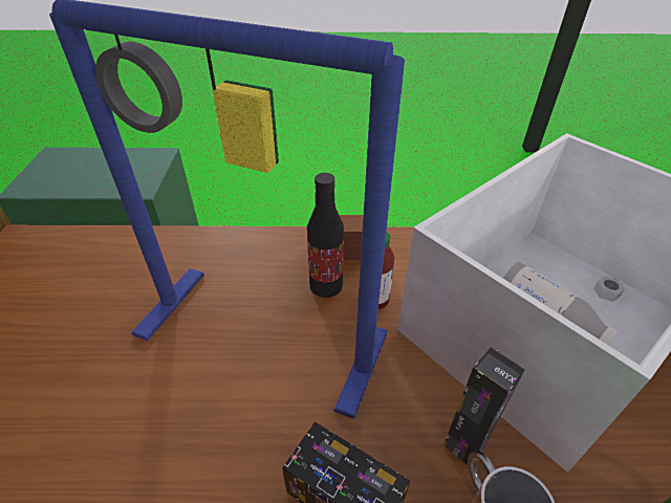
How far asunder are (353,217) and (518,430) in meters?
0.445

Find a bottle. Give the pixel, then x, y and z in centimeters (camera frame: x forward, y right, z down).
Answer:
[325,240], at (70.2, -1.6, -1.7)

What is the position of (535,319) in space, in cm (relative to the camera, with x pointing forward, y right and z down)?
(50.3, 22.5, 7.6)

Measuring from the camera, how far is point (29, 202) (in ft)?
5.336

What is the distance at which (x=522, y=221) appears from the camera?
0.852 meters

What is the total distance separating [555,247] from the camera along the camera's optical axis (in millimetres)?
890

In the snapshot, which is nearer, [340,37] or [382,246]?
[340,37]

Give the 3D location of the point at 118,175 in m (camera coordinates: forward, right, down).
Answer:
(0.586, -0.284, -0.100)

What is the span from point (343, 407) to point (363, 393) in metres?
0.037

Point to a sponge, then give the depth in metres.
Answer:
(246, 125), 0.467 metres

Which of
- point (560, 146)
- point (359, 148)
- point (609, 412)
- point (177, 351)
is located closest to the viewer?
point (609, 412)

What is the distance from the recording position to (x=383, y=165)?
0.425 meters

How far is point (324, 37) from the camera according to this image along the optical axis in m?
0.375

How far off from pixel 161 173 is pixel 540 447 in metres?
1.590

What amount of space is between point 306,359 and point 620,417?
45.6cm

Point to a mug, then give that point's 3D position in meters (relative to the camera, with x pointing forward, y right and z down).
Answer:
(505, 483), at (0.516, 0.196, 0.268)

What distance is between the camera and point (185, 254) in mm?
875

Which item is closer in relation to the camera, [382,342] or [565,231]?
[382,342]

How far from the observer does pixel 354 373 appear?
66.7cm

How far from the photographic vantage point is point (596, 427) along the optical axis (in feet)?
1.657
